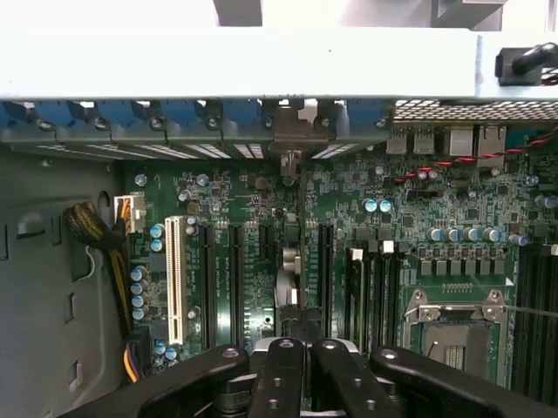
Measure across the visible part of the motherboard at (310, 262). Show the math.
Actual span ~ 27.3 cm
Edges: (131, 260), (519, 265)
Apparent span = sqrt((519 - 131)**2 + (265 - 260)**2) = 388 px
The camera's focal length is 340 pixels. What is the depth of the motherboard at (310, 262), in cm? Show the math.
Depth = focal length * actual span / apparent span = 340 * 27.3 / 388 = 23.9 cm
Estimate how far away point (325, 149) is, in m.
0.154
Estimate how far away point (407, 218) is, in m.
0.237
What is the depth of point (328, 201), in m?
0.236
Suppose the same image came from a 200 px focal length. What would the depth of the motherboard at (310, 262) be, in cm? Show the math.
Depth = focal length * actual span / apparent span = 200 * 27.3 / 388 = 14.1 cm
